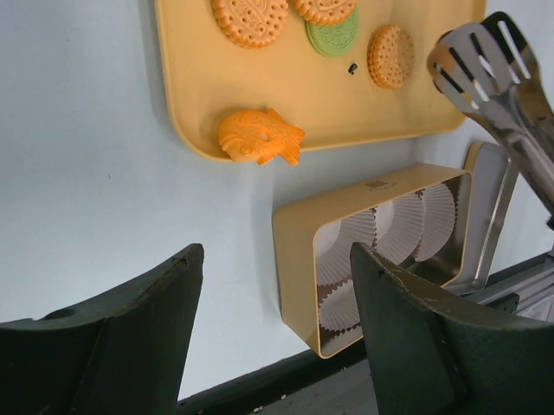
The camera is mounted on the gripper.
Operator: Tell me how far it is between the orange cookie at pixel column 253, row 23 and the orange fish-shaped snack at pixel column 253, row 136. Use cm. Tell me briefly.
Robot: Around 6.6 cm, point to point.
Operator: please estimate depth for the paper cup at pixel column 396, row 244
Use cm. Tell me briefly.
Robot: Maybe 31.8 cm.
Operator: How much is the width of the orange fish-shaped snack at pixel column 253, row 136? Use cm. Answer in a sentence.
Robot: That'd be about 3.4 cm.
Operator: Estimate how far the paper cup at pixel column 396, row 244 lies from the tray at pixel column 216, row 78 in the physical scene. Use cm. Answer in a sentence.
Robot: It comes to 21.8 cm.
